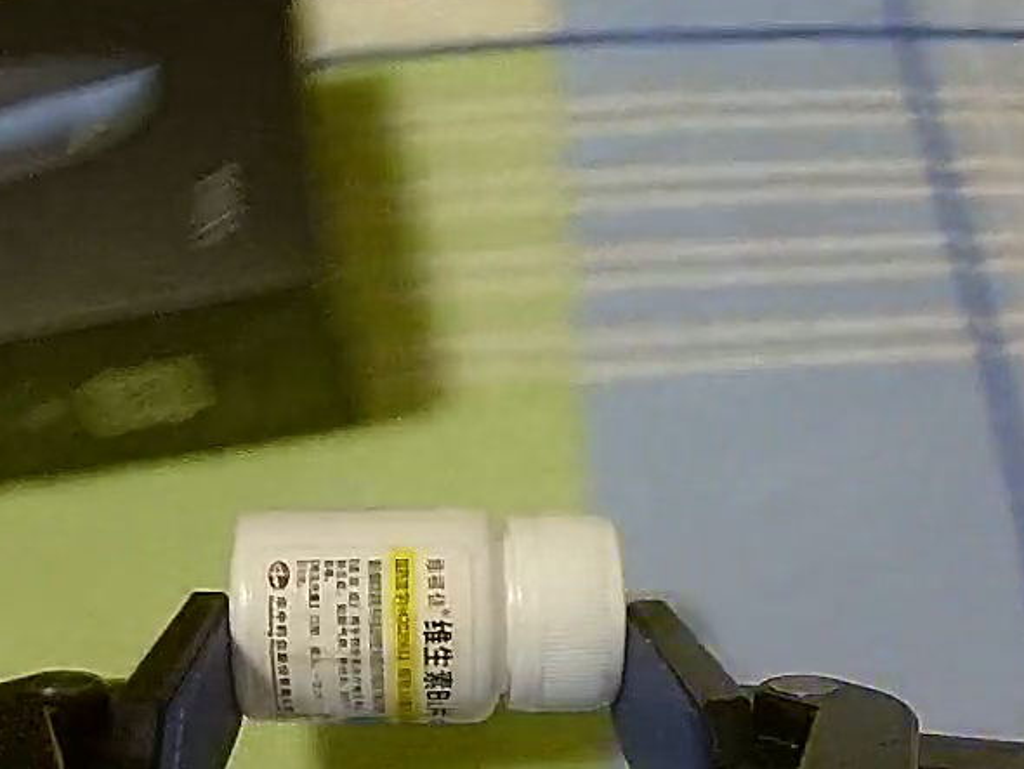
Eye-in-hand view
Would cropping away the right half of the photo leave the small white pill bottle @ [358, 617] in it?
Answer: yes
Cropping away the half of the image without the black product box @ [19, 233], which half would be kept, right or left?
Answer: left
